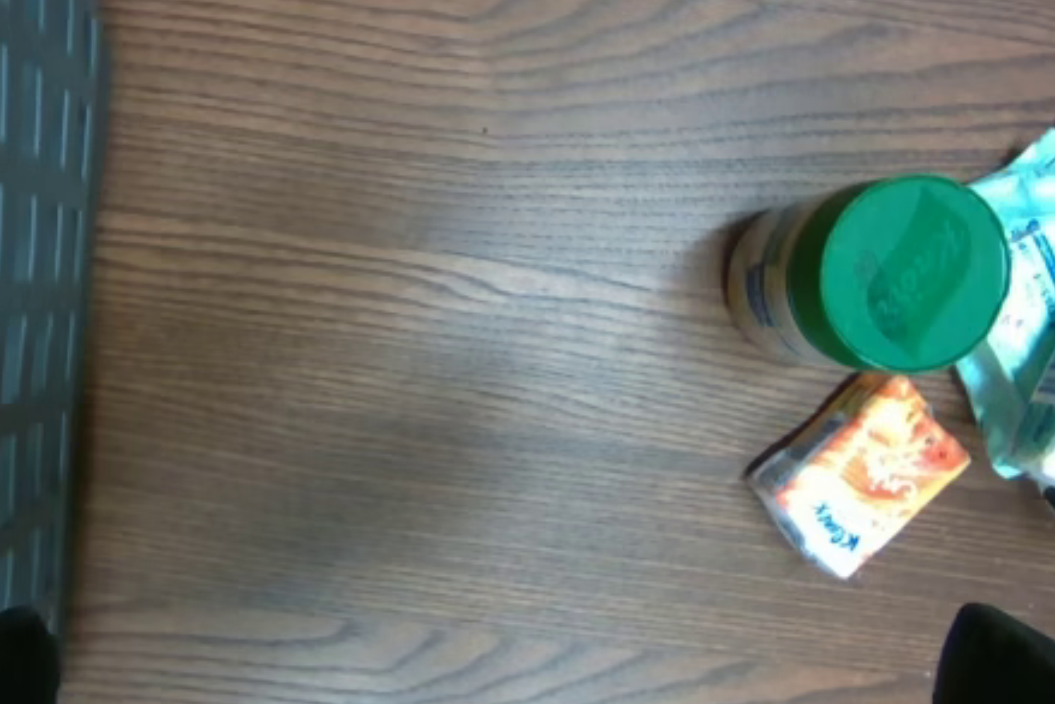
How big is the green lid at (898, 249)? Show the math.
Actual size: about 5.9 cm
Edge pixels: (898, 179), (898, 371)
Apparent size = 371 - 179 = 192 px
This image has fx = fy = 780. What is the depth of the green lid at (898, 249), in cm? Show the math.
Distance = focal length * actual size / apparent size = 780 * 5.9 / 192 = 24.0 cm
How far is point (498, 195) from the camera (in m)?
0.328
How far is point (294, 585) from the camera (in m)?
0.338
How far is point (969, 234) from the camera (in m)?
0.236
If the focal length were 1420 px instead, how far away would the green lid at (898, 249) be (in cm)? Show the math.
Distance = focal length * actual size / apparent size = 1420 * 5.9 / 192 = 43.6 cm
